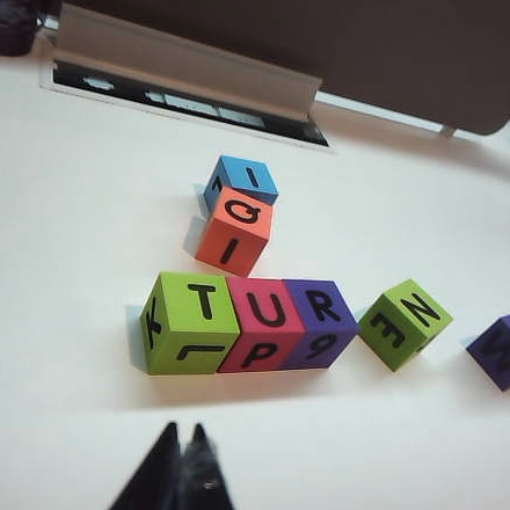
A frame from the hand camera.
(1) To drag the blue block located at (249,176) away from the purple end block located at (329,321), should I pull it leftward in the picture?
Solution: yes
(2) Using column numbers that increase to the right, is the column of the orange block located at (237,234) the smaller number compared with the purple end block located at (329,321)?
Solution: yes
